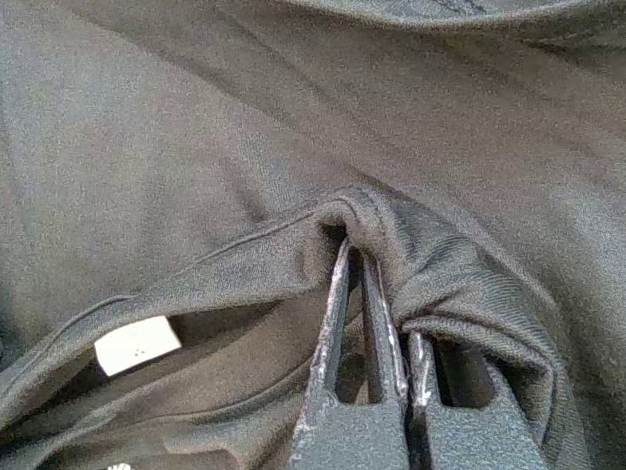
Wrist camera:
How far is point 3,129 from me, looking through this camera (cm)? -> Approximately 17.4 centimetres.
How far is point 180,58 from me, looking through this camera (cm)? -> Approximately 16.3 centimetres.
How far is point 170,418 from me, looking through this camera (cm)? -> Approximately 14.0 centimetres.
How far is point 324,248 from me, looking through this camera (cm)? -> Approximately 12.6 centimetres.
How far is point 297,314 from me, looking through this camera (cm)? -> Approximately 13.5 centimetres.
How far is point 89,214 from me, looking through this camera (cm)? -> Approximately 16.2 centimetres.
